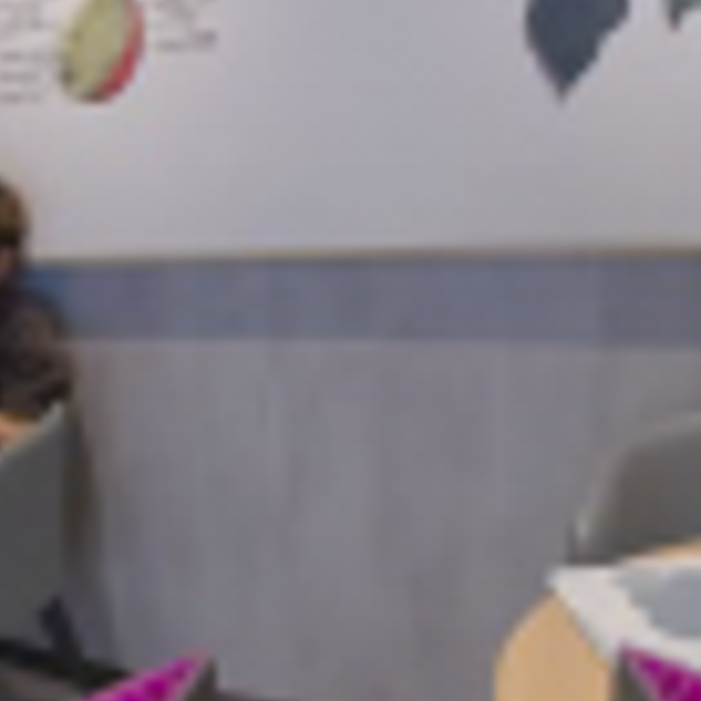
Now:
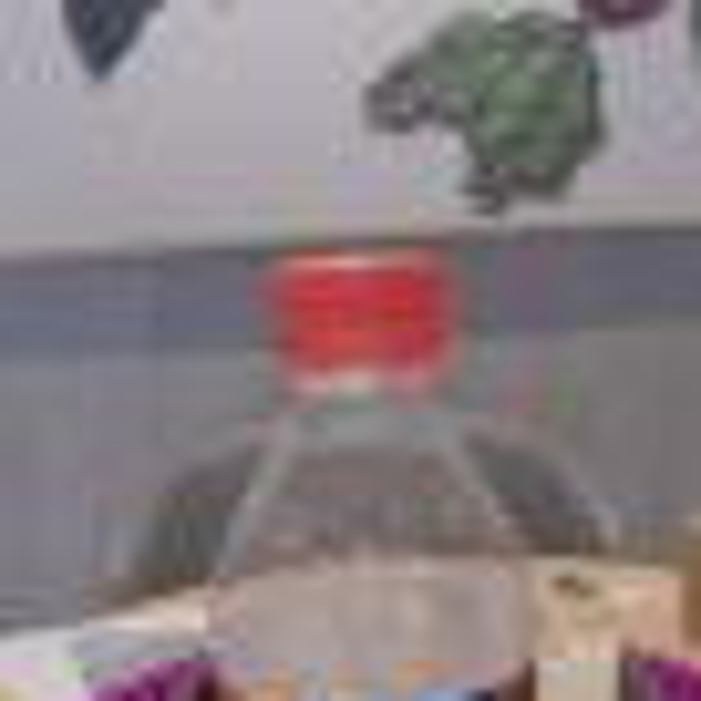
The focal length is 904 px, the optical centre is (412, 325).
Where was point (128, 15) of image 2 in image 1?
[588, 34]
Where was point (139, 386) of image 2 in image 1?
[586, 371]
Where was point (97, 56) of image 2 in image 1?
[561, 70]
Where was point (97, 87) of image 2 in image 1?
[561, 98]
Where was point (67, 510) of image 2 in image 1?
[505, 479]
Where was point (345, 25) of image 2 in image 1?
out of view
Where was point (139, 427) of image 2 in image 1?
[582, 409]
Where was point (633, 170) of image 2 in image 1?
out of view
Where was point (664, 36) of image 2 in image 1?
out of view
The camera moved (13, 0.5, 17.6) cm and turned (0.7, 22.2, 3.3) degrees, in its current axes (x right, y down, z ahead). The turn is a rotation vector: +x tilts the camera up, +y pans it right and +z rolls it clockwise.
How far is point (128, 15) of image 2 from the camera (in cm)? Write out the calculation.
Match in image 1: (588, 34)
Lens distortion: too large to triangulate
Depth by eye ≈ 129.7 cm
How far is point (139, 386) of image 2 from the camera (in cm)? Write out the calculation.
Match in image 1: (586, 371)
Lens distortion: too large to triangulate
Depth by eye ≈ 138.8 cm
